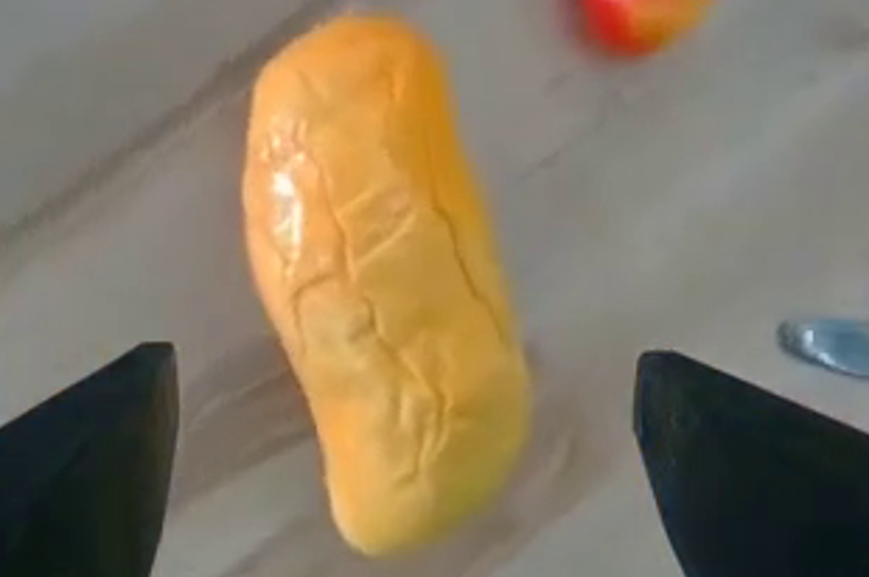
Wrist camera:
I need the length of the long yellow fruit @ (x=382, y=287). Give it in millimetres. Tell me briefly.
Roughly 112 mm.
Width of the long yellow fruit @ (x=382, y=287) please. Give it in millimetres. Tell me briefly.
I'd estimate 51 mm.
